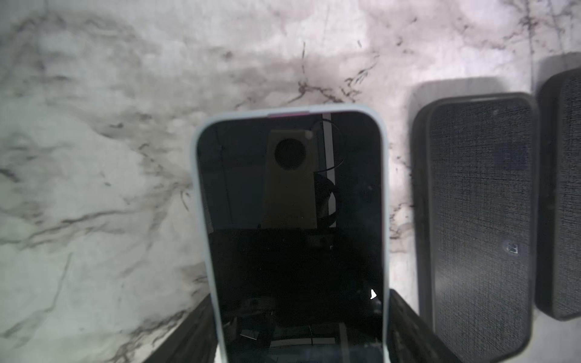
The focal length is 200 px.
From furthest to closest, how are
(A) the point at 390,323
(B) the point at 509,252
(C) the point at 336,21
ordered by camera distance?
(B) the point at 509,252, (C) the point at 336,21, (A) the point at 390,323

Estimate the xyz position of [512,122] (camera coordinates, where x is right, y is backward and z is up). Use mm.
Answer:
(117, -110, 33)

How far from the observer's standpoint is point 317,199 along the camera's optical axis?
0.290 feet

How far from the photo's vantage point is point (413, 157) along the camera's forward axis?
11.2 centimetres

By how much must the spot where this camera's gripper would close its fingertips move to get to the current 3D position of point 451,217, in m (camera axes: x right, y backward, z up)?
(0.083, -0.016, 0.035)

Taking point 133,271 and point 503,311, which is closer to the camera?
point 133,271

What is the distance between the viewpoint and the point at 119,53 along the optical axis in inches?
3.22

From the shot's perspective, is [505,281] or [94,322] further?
[505,281]

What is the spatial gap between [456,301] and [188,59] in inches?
7.10

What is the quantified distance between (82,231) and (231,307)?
6.9 centimetres

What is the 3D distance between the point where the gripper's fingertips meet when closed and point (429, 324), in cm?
8.3

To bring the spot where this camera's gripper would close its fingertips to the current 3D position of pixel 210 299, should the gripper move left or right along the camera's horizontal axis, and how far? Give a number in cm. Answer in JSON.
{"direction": "left", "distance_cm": 3.6}

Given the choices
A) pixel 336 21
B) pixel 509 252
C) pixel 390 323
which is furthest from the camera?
pixel 509 252

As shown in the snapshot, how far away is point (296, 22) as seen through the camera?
3.72 inches

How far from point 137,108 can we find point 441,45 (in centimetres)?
15.2

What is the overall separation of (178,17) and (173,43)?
10 millimetres

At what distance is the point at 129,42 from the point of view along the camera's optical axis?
3.24 inches

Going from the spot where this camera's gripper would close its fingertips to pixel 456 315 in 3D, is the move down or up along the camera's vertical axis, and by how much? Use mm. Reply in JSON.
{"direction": "down", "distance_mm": 19}

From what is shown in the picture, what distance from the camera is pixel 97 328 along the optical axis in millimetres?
88

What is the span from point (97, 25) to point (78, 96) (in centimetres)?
2.7

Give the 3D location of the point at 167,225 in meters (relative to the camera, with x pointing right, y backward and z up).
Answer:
(-0.059, -0.090, -0.017)

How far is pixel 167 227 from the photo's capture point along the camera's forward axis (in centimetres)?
9.0

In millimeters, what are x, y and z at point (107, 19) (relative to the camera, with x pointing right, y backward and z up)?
(-75, -80, 62)

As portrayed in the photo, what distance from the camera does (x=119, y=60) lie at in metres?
0.082

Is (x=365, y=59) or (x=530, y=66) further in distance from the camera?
(x=530, y=66)

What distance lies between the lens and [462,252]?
11.4 centimetres

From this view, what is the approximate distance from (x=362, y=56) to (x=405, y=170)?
0.060m
